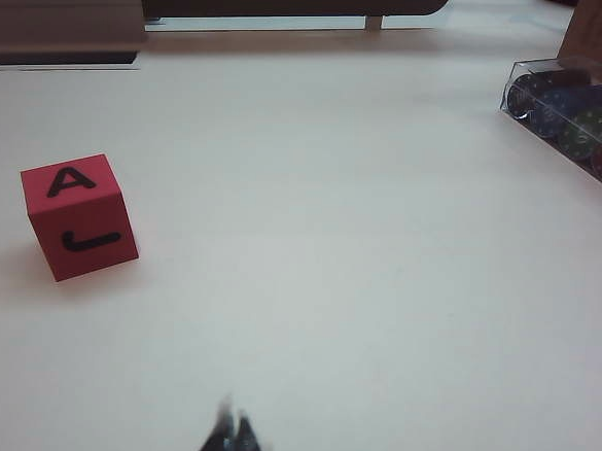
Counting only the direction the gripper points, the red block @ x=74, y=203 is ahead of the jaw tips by 168 mm.
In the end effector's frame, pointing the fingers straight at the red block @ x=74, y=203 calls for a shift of 107 mm left and 34 mm down.
